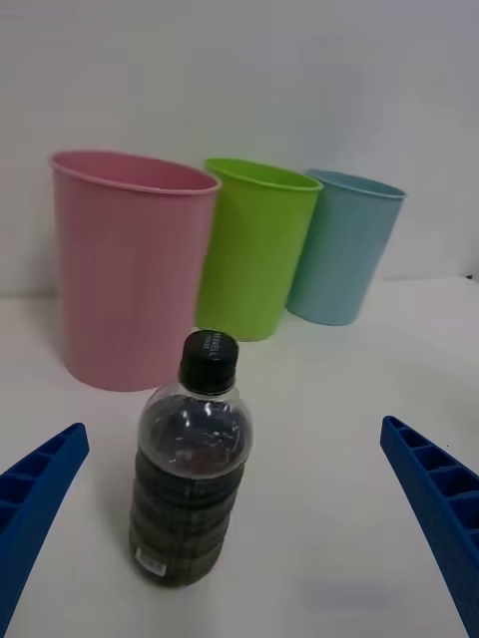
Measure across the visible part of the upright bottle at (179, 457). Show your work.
Actual size ≈ 6.4 cm
Opposite edges: (135, 453), (245, 464)
Size in the image = √((245 - 135)² + (464 - 453)²) = 111 px
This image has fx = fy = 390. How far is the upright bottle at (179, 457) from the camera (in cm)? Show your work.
Distance = focal length × actual size / size in the image = 390 × 6.4 / 111 = 22.5 cm
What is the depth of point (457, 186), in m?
0.836
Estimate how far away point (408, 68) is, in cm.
64.3
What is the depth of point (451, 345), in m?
0.673
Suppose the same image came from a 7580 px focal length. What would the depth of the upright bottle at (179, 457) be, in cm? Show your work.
Distance = focal length × actual size / size in the image = 7580 × 6.4 / 111 = 437.0 cm
